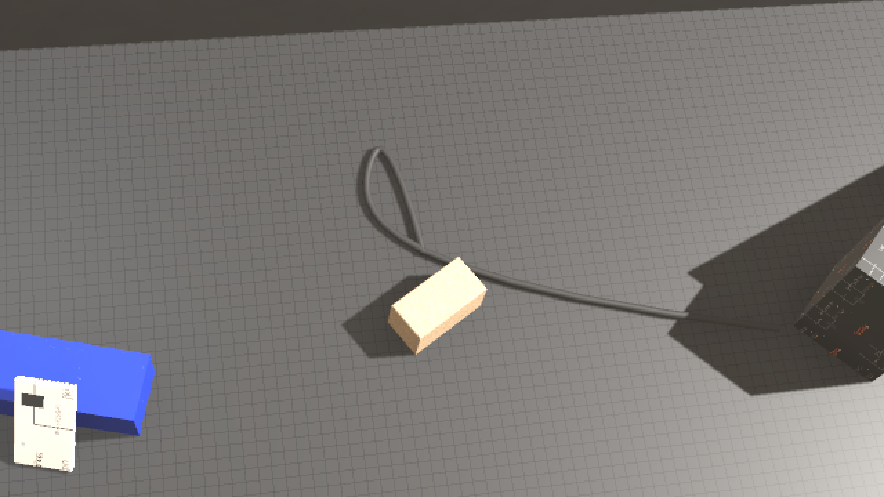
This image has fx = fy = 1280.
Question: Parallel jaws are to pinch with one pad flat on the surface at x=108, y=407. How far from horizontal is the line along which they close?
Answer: approximately 89 deg

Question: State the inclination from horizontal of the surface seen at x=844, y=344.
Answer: approximately 90 deg

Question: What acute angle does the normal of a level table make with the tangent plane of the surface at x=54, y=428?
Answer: approximately 36 deg

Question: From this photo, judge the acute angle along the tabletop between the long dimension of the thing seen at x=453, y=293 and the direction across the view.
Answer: approximately 40 deg

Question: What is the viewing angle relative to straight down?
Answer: approximately 25 deg

